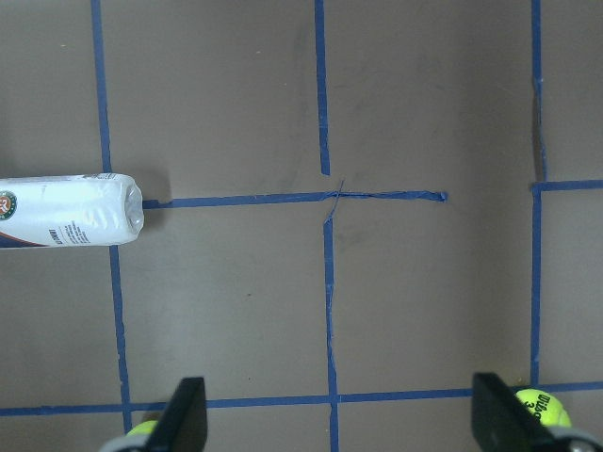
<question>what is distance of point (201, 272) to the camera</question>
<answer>499 millimetres</answer>
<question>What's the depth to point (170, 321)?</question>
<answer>504 millimetres</answer>
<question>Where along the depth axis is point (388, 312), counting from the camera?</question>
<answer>504 millimetres</answer>
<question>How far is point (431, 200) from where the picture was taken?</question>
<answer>492 millimetres</answer>
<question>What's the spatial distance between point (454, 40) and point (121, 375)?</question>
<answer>534 millimetres</answer>
